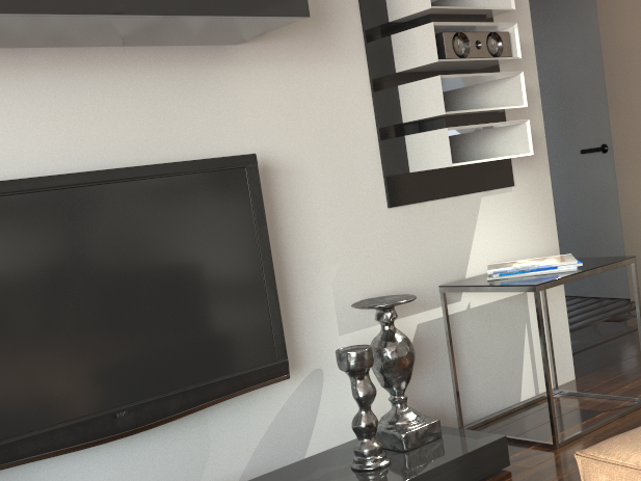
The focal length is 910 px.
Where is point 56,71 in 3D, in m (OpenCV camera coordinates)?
(-0.71, -0.46, 2.54)

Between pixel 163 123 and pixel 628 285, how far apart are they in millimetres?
3859

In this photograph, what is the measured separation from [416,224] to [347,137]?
43 centimetres

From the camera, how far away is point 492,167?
142 inches

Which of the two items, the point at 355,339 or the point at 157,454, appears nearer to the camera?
the point at 157,454

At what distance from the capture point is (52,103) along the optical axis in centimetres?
253

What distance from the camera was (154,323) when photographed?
2.53 metres

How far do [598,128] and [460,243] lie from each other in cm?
262

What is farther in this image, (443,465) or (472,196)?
(472,196)

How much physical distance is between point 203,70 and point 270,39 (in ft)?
0.93

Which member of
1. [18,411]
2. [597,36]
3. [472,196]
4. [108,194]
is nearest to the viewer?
[18,411]

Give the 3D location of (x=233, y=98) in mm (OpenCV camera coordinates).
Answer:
(-270, -443, 2888)

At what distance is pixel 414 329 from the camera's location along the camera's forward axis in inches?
131

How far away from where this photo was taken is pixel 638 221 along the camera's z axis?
18.0 ft

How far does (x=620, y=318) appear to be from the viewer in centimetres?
511

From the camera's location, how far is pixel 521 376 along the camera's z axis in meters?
3.68

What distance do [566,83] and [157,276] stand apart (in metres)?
4.08

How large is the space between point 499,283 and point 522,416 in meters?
0.63

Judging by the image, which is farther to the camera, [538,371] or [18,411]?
[538,371]

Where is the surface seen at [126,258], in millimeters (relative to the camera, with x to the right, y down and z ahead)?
(-521, 48, 2489)

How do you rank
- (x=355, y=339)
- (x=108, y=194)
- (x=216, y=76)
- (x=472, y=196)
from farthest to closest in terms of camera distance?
(x=472, y=196), (x=355, y=339), (x=216, y=76), (x=108, y=194)

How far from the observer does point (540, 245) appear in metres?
3.80

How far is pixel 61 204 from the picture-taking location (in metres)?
2.39
